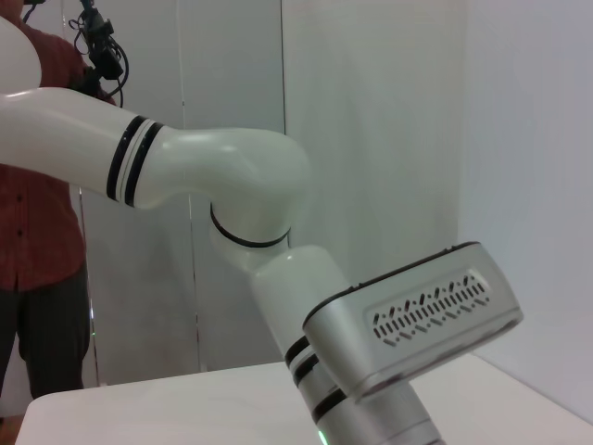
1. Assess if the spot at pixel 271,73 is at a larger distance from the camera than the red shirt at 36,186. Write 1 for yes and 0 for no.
1
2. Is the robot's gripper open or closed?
It can't be told, because no gripper fingers are visible in the photo.
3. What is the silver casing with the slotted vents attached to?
The white robot arm
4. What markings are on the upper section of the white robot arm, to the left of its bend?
It has two black bands running around it.
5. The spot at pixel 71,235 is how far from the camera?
Depth: 136 centimetres.
